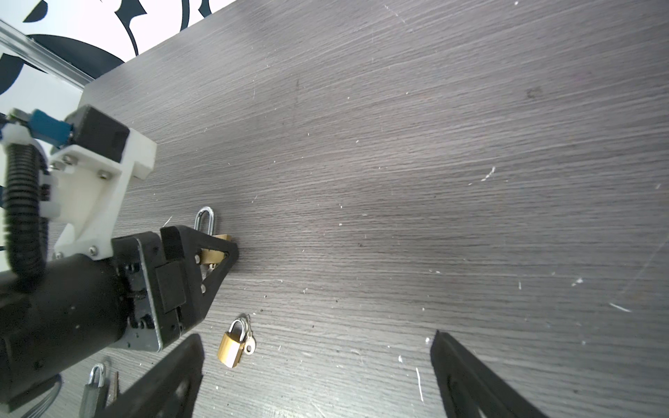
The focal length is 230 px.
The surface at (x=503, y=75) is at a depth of 0.175m.
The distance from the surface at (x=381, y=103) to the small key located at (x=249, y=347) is 0.235m.
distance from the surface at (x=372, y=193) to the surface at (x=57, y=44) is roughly 0.778m
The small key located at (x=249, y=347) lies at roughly 0.205m from the camera.
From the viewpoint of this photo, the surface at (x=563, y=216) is 0.139m away.
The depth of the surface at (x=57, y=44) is 0.518m.
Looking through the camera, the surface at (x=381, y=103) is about 0.213m away.
